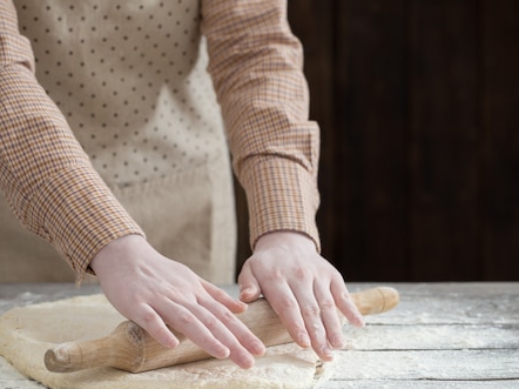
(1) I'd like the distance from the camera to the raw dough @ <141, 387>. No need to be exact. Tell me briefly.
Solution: Relative to the camera, the raw dough @ <141, 387> sits at a depth of 1.2 meters.
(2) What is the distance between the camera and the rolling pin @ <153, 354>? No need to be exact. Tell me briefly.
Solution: The distance between the lens and the rolling pin @ <153, 354> is 1.3 meters.
